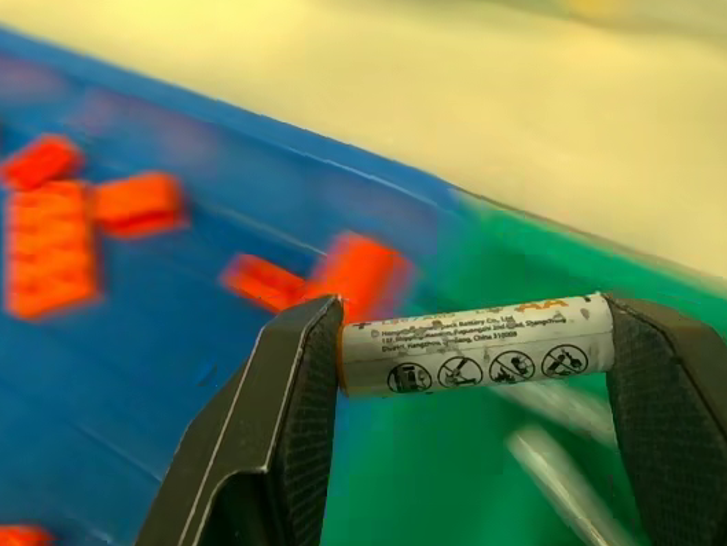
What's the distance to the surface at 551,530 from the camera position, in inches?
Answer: 6.1 inches
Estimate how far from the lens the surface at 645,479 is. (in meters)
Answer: 0.076 meters
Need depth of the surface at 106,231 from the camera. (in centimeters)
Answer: 23.8 centimeters
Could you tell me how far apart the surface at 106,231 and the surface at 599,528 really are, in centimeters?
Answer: 21.8 centimeters
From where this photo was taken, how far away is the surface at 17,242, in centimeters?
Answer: 24.0 centimeters
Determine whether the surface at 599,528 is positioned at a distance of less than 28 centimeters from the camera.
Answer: Yes
